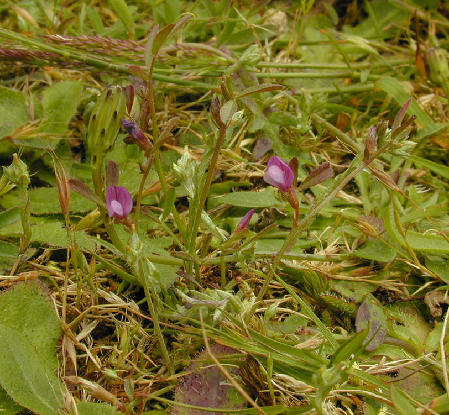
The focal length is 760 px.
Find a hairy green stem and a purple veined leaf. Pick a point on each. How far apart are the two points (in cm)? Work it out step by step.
Hairy green stem: at (206, 189), depth ≈ 13.3 cm
Purple veined leaf: at (372, 321), depth ≈ 14.4 cm
Difference in the image plane ≈ 4.0 cm
Depth difference = 14.4 − 13.3 = 1.1 cm
Straight-line distance = √(difference in the image plane² + depth difference²) = √(4.0² + 1.1²) = 4.1 cm
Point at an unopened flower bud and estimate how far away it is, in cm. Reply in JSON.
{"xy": [370, 142], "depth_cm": 13.2}
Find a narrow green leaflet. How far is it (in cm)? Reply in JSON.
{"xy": [250, 199], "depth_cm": 16.4}
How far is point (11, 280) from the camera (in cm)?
15.1
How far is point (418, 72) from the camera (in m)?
0.201
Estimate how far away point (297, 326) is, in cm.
14.5
